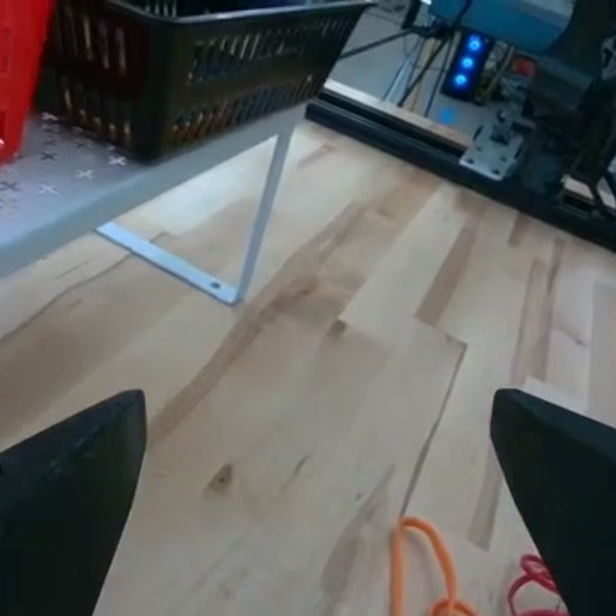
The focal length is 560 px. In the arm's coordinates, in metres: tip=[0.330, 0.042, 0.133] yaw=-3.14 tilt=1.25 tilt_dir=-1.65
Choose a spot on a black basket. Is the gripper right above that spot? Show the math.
Black basket: at (168, 69)
Spot straight below the gripper: below the image
Offset right in the image ≈ -0.050 m
Offset up in the image ≈ 0.109 m
Image right, in the arm's axes = (cos(yaw), sin(yaw)) = (cos(-3.14), sin(-3.14)) = (-1.000, -0.002)
Image up, in the arm's axes = (-sin(yaw), cos(yaw)) = (0.002, -1.000)
Move = offset right × image right + offset up × image up = -0.050 × (-1.000, -0.002) + 0.109 × (0.002, -1.000) = (0.050, -0.109) m
Target = tip + move = (0.330, 0.042) + (0.050, -0.109) = (0.380, -0.067) m
Length of the move = √(0.050² + (-0.109)²) = 0.120 m
Lined up (within 0.02 m)? 0.120 ≥ 0.02, so no
